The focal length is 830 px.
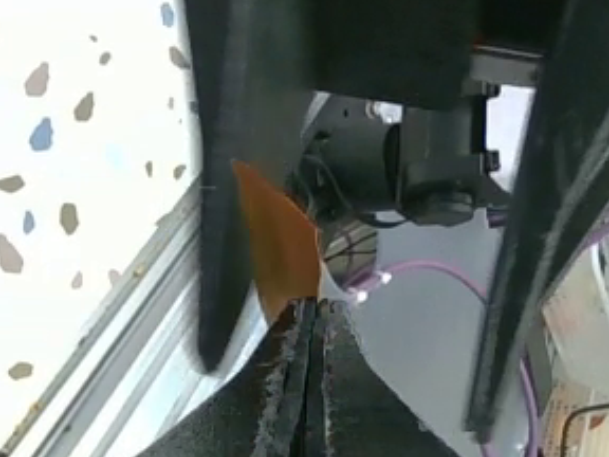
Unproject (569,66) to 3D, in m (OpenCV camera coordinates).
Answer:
(0.044, -0.027, 0.132)

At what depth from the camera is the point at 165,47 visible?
18.87 inches

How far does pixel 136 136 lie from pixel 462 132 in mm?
195

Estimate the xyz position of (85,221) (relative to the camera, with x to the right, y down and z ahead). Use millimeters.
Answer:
(-109, -4, 422)

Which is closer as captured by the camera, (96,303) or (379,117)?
(96,303)

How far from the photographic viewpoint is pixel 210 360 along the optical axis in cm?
15.9

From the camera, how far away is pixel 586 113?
0.436 feet

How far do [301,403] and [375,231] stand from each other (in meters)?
0.576

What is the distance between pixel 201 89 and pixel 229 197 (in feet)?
0.066

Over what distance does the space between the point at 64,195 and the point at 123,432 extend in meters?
0.125

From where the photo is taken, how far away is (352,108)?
24.48 inches

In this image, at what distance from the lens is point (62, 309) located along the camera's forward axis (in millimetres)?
408

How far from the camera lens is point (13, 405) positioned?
0.382 meters

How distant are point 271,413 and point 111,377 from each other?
0.355 meters

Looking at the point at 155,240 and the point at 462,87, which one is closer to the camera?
the point at 462,87

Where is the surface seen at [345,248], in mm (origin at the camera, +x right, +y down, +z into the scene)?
(32, 14, 631)

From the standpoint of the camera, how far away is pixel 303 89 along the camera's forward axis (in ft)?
0.592

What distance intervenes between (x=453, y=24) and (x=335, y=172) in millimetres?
411

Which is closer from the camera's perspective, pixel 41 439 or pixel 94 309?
pixel 41 439

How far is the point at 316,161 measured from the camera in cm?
58.1

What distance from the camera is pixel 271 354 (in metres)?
0.115

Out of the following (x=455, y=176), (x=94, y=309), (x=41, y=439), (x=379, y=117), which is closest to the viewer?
(x=41, y=439)

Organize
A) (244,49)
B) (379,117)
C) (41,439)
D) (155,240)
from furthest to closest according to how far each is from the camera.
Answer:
(379,117) → (155,240) → (41,439) → (244,49)
